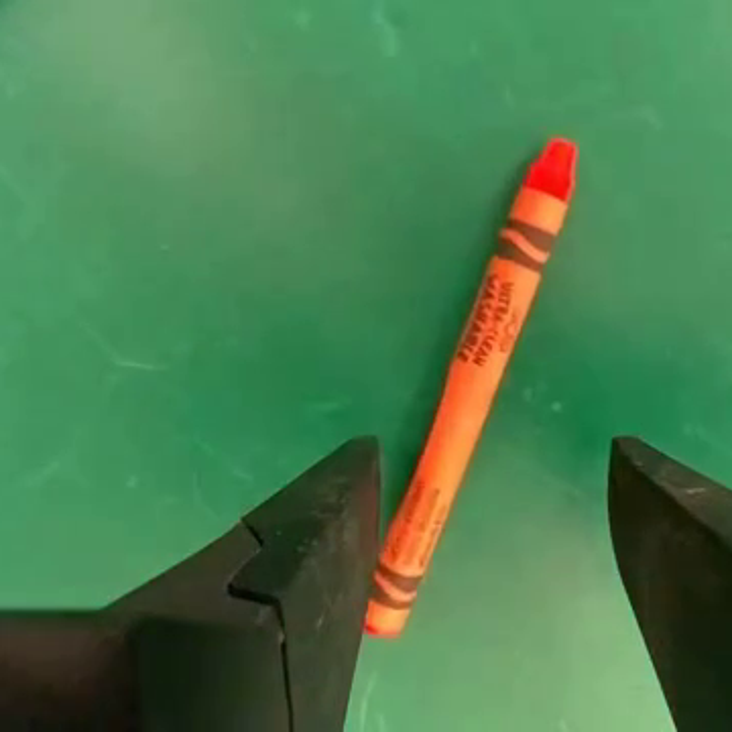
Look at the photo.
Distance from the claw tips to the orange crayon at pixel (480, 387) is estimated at 15 mm.
